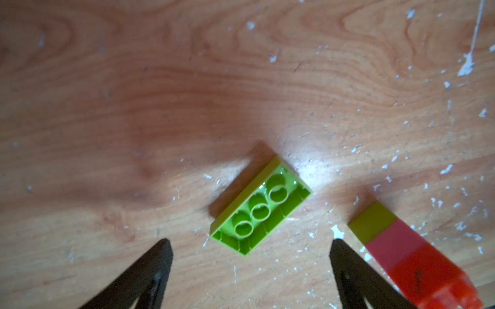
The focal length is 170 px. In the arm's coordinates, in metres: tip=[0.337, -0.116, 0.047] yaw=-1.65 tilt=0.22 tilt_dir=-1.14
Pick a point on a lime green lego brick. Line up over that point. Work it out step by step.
Lime green lego brick: pixel (275, 192)
Going straight down, the gripper lands at: (244, 222)
Gap right in the picture ≈ 0.021 m
Gap up in the picture ≈ 0.017 m
Picture right, in the arm's axes = (cos(yaw), sin(yaw)) = (cos(-1.65), sin(-1.65)) = (-0.079, -0.997)
Picture up, in the arm's axes = (-sin(yaw), cos(yaw)) = (0.997, -0.079)
Move = gap right × picture right + gap up × picture up = 0.021 × (-0.079, -0.997) + 0.017 × (0.997, -0.079) = (0.015, -0.022) m
New position = tip + move = (0.337, -0.116) + (0.015, -0.022) = (0.352, -0.138) m
Length of the move = √(0.015² + (-0.022)²) = 0.027 m
Lined up before moving (within 0.02 m)? 0.027 ≥ 0.02, so no
